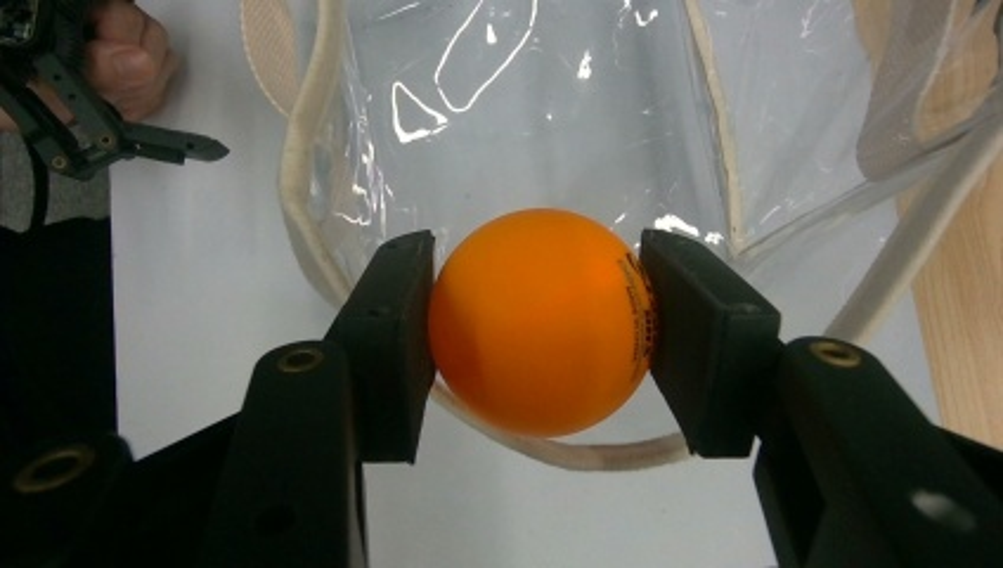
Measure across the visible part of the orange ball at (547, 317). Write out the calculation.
True size ~ 4.0 cm
Edge pixels: (465, 400), (620, 245)
Size in pixels = sqrt((620 - 465)**2 + (400 - 245)**2) = 219 px
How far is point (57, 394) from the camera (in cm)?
42.6
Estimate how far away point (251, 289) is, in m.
0.324
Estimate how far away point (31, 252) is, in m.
0.467
